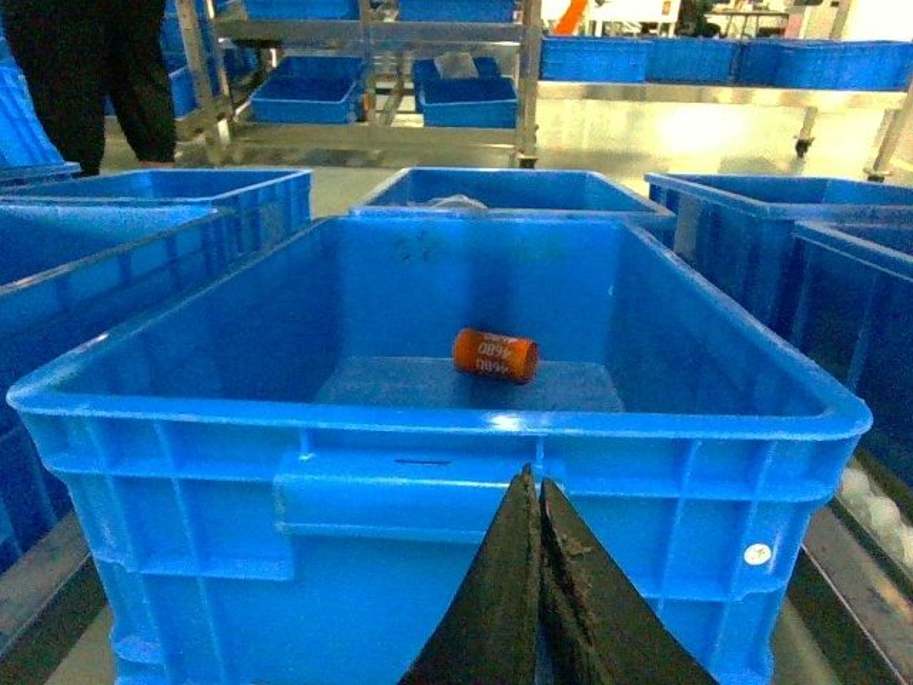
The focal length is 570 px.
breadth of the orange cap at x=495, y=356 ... 4 cm.
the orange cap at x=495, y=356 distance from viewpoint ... 57 cm.
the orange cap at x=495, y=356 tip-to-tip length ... 9 cm.
